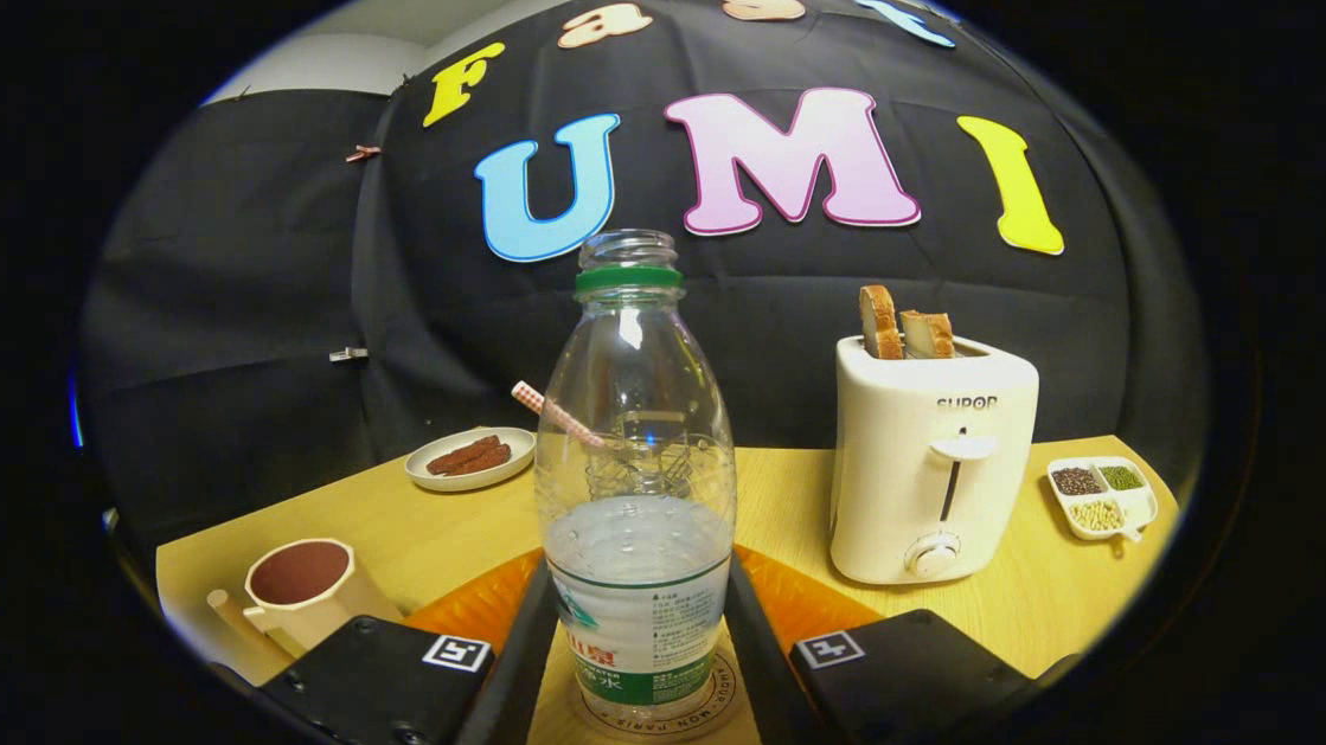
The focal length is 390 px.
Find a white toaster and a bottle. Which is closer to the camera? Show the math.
White toaster: at (935, 412), depth ~ 14.6 cm
Bottle: at (635, 475), depth ~ 9.8 cm
Compare the depths: 9.8 < 14.6
Closer to the camera: bottle
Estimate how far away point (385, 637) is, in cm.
6.0
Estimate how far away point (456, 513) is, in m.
0.38
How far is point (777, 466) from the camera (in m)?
0.39
